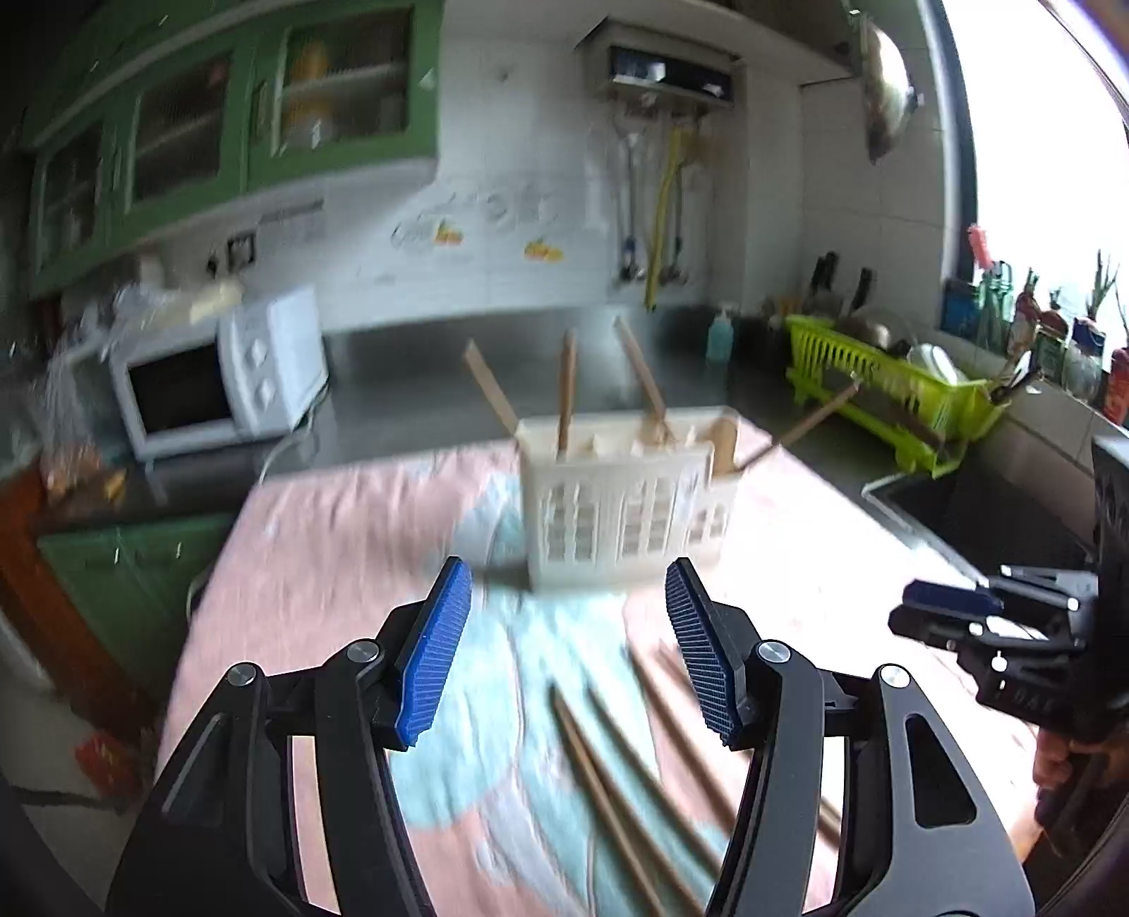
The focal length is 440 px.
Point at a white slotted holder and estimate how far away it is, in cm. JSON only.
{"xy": [622, 508], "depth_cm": 33.3}
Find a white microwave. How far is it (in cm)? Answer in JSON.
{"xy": [219, 374], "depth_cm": 58.8}
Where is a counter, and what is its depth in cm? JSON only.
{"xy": [424, 381], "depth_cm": 94.3}
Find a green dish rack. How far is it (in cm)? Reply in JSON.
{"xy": [897, 396], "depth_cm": 59.3}
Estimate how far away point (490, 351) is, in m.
1.088
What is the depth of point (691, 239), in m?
1.101
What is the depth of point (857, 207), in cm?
81.4
